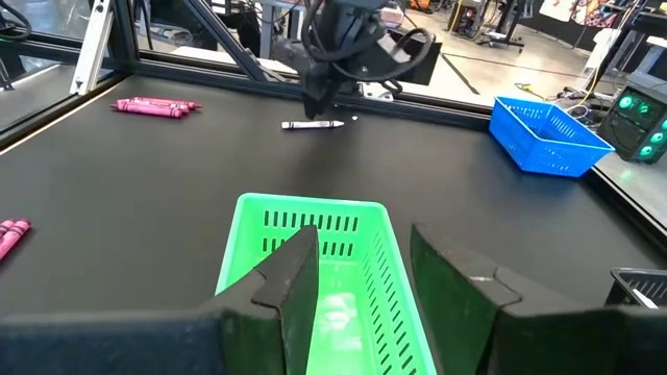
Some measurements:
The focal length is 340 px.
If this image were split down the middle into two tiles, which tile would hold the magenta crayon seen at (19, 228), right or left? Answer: Left
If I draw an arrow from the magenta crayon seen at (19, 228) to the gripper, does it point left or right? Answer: Right
